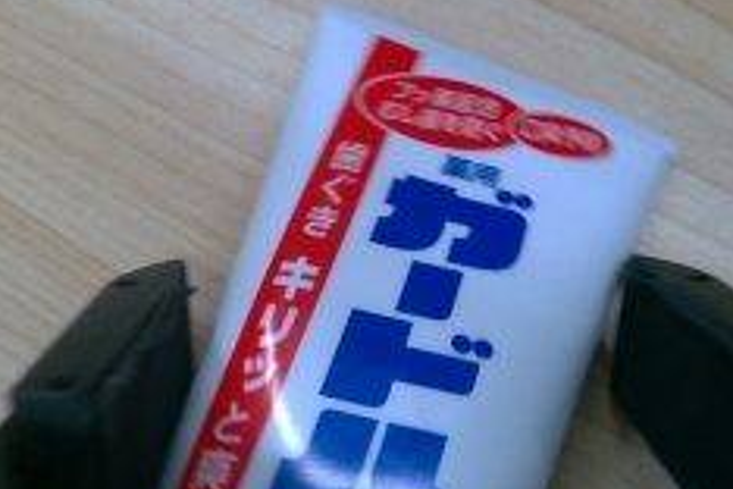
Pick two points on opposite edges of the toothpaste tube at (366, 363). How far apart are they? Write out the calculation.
Physical size ≈ 4.6 cm
Endpoints: (219, 312), (562, 431)
Size in the image = √((562 - 219)² + (431 - 312)²) = 363 px
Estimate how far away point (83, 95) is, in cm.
11.7
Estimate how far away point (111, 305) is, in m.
0.08
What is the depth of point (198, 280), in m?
0.11
